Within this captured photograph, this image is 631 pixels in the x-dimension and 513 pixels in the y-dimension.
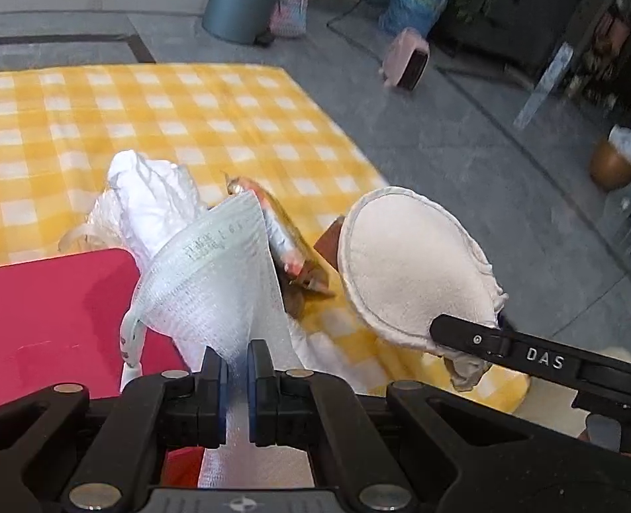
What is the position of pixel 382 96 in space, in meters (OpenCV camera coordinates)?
(0.275, -0.625, 1.878)

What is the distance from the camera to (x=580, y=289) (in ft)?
5.20

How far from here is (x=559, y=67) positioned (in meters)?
3.29

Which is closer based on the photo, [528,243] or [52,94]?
[52,94]

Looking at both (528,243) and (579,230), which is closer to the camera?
(528,243)

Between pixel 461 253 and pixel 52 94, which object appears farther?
pixel 52 94

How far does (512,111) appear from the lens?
2.53 m

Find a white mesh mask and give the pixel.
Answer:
(212, 275)

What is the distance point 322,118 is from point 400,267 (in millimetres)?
420

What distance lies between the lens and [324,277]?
1.448 feet

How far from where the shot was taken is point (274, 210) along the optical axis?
0.42 m

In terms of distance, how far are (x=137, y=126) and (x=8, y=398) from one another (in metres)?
0.40

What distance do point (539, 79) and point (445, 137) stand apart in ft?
7.20

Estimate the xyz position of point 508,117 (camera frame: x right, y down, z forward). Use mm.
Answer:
(1039, -714, 2417)

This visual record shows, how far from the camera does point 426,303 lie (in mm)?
314

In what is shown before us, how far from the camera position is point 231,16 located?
1.63 meters

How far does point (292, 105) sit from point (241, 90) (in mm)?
75

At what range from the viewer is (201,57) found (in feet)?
5.00
